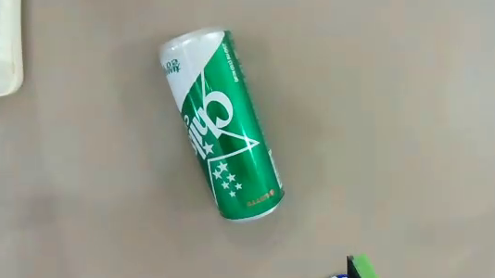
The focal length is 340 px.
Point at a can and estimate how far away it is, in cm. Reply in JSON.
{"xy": [199, 61], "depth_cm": 20.1}
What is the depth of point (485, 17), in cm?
28.3
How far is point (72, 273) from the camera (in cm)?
26.2
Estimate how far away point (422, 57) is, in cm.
27.8
